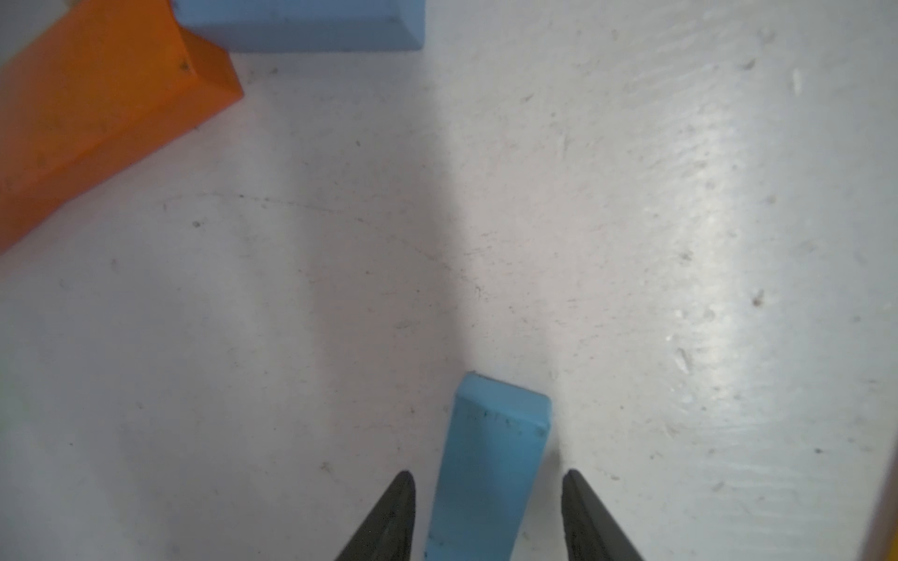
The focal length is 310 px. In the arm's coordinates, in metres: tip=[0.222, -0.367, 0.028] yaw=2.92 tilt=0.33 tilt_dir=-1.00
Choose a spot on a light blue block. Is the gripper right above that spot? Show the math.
Light blue block: at (495, 437)
Going straight down, the gripper lands at: (473, 475)
Gap right in the image ≈ 0.007 m
Gap up in the image ≈ 0.016 m
Image right, in the arm's axes = (cos(yaw), sin(yaw)) = (cos(2.92), sin(2.92)) = (-0.976, 0.220)
Image up, in the arm's axes = (-sin(yaw), cos(yaw)) = (-0.220, -0.976)
Move = gap right × image right + gap up × image up = 0.007 × (-0.976, 0.220) + 0.016 × (-0.220, -0.976) = (-0.010, -0.014) m
New position = tip + move = (0.222, -0.367) + (-0.010, -0.014) = (0.212, -0.381) m
Distance to move = √((-0.010)² + (-0.014)²) = 0.017 m
Lined up (within 0.02 m)? 0.017 < 0.02, so yes
